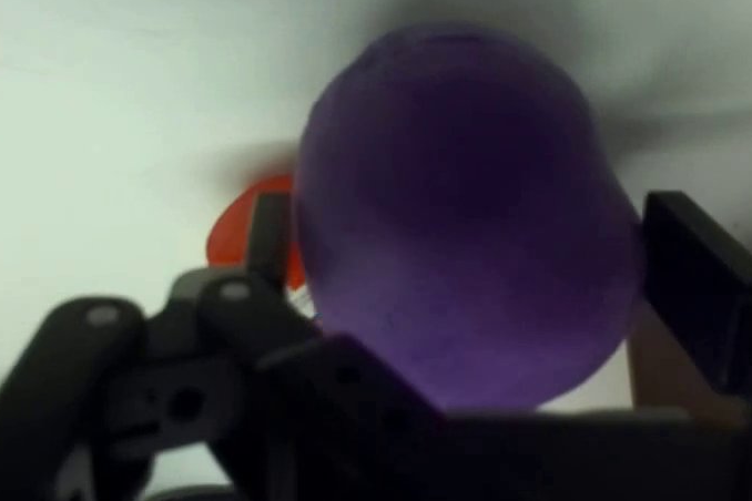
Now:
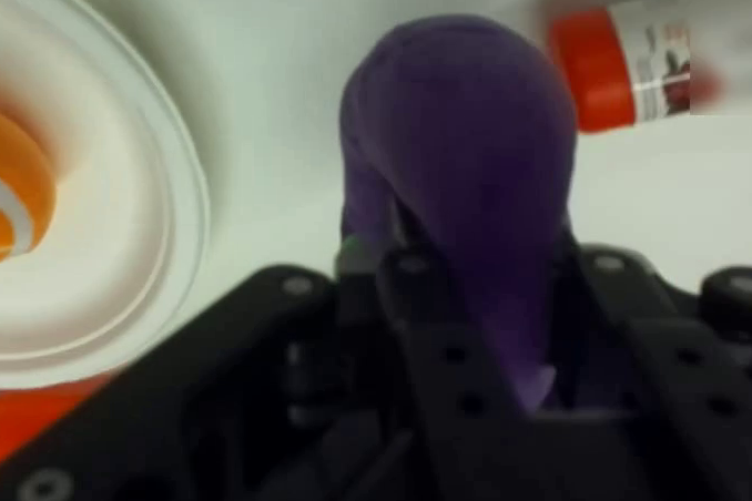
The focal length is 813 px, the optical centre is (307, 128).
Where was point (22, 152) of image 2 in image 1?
out of view
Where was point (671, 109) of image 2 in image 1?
hidden
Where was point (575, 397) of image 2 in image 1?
on the gripper
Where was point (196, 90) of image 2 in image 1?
out of view
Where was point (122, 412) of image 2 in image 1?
on the gripper
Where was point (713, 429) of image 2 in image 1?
on the gripper
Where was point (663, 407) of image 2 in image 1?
on the gripper
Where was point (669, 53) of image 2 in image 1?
hidden
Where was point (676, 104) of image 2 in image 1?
hidden
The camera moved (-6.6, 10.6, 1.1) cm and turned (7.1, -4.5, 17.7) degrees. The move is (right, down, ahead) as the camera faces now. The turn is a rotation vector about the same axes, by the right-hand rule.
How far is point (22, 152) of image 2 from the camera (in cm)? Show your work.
Match in image 1: out of view, so can't triangulate
Depth by eye: about 24.4 cm
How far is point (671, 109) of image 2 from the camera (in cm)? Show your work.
Match in image 1: hidden, so can't triangulate
Depth by eye: about 21.4 cm
